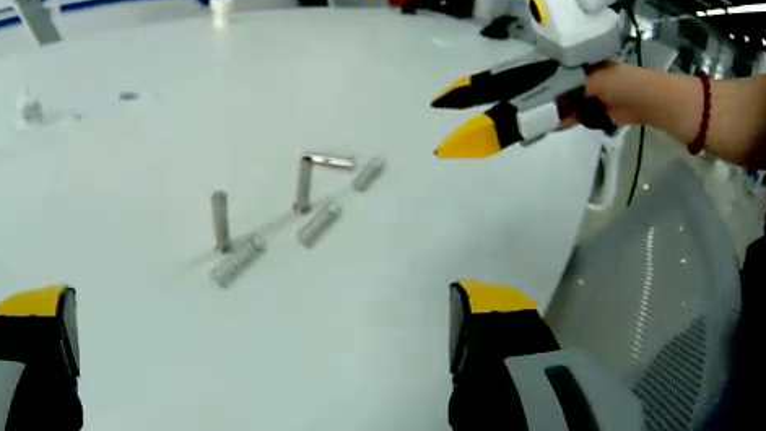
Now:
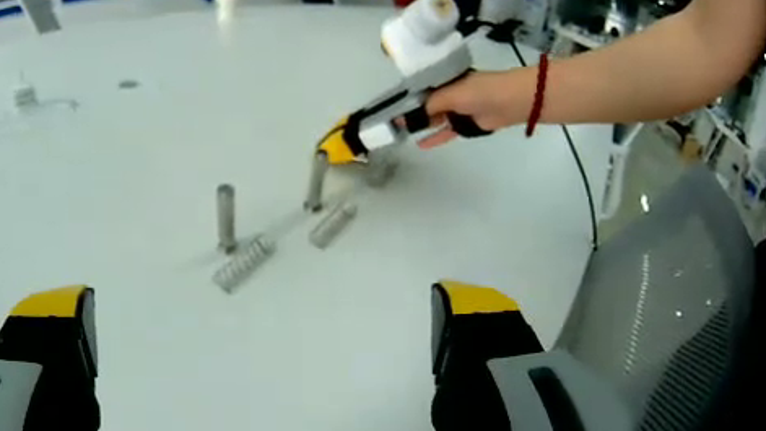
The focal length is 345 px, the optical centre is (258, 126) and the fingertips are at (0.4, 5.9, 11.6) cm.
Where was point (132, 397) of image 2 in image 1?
[127, 391]
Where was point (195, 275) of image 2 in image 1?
[191, 274]
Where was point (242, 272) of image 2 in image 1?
[236, 268]
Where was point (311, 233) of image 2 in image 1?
[299, 232]
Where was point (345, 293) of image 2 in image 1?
[330, 287]
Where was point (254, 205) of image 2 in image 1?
[246, 209]
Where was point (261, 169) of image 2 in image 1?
[252, 175]
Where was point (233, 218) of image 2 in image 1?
[227, 222]
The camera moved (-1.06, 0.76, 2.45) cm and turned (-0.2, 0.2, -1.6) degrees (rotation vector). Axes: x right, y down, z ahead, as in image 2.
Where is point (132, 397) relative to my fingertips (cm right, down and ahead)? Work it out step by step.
In image 1: (127, 391)
Lens distortion: too large to triangulate
Depth ~ 13.9 cm
Right of the camera ~ -7.0 cm
Down from the camera ~ 15.1 cm
Offset = (right, down, depth) - fingertips = (-7.0, 15.1, 13.9) - (0.4, 5.9, 11.6) = (-7.4, 9.2, 2.3) cm
Is that point where the fingertips would close? no
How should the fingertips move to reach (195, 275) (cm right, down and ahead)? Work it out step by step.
In image 1: (191, 274)
Lens distortion: small
Without the rotation = (191, 274) rotated by (0.2, -0.2, 1.6) degrees = (186, 271)
Shift in x = 186 - 195 = -9 px, too small to triangulate
Depth ~ 22.6 cm
Right of the camera ~ -4.4 cm
Down from the camera ~ 10.5 cm
Offset = (right, down, depth) - fingertips = (-4.4, 10.5, 22.6) - (0.4, 5.9, 11.6) = (-4.8, 4.6, 11.0) cm
Is that point where the fingertips would close? no
